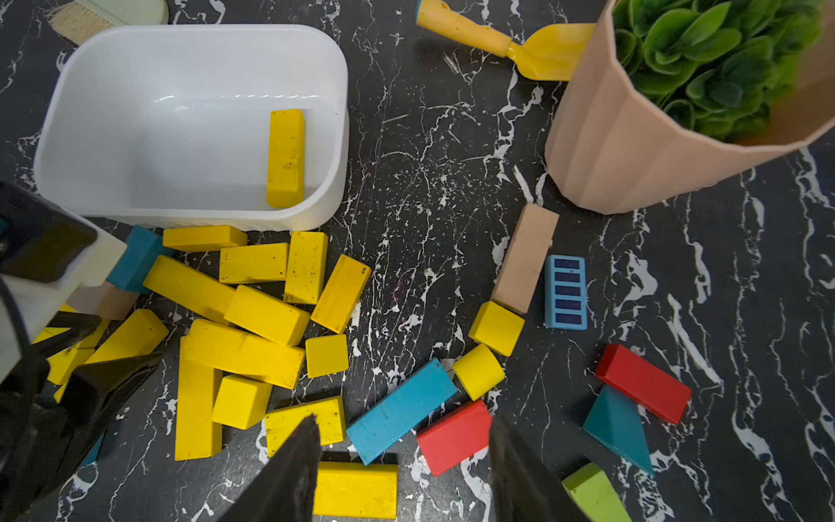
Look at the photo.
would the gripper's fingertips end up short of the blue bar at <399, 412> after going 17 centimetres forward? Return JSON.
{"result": false}
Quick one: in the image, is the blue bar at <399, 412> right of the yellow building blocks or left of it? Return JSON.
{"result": "right"}
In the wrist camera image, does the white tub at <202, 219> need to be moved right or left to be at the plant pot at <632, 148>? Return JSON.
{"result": "right"}
